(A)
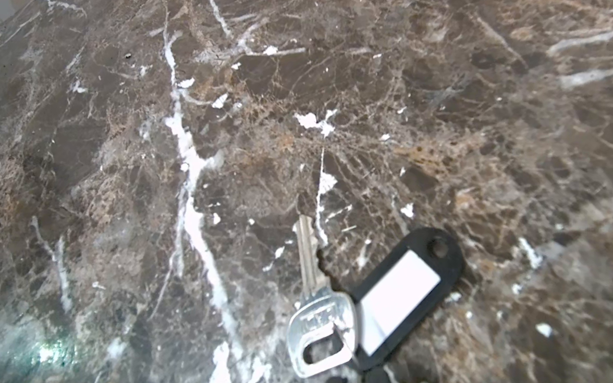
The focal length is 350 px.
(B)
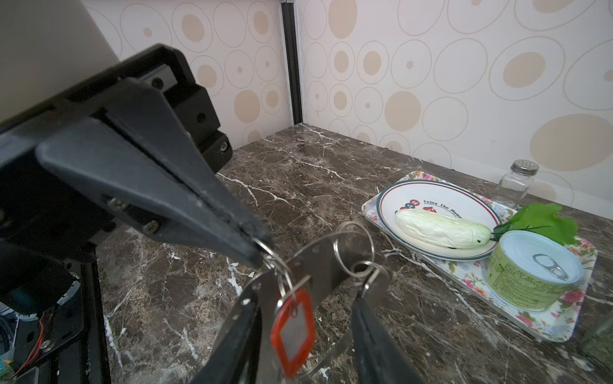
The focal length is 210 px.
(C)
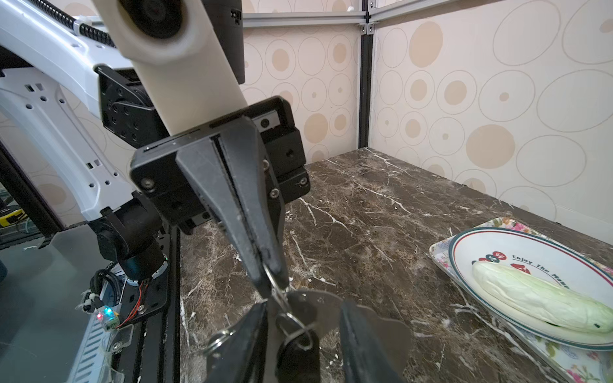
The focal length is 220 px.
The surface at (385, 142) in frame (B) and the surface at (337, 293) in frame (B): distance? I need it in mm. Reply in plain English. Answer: The surface at (385, 142) in frame (B) and the surface at (337, 293) in frame (B) are 512 mm apart.
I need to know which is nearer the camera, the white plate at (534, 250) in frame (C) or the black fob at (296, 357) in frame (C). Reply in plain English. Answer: Looking at the white plate at (534, 250) in frame (C) and the black fob at (296, 357) in frame (C), what sits nearer the lens is the black fob.
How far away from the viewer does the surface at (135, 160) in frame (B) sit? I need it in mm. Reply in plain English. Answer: The surface at (135, 160) in frame (B) lies at roughly 76 mm from the camera.
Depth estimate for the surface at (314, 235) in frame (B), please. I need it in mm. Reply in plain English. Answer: Measured from the camera, the surface at (314, 235) in frame (B) is 404 mm away.
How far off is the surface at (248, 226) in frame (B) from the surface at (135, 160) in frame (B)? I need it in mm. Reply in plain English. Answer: The distance separating the surface at (135, 160) in frame (B) and the surface at (248, 226) in frame (B) is roughly 45 mm.
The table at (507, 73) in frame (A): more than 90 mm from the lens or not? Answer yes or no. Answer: yes
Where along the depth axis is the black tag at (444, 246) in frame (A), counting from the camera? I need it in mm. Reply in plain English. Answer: The black tag at (444, 246) in frame (A) has a depth from the camera of 105 mm.
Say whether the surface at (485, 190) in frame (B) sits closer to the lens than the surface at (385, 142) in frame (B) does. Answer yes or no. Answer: yes
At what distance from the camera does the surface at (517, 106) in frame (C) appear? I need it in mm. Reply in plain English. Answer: As far as I can tell, the surface at (517, 106) in frame (C) is 491 mm from the camera.
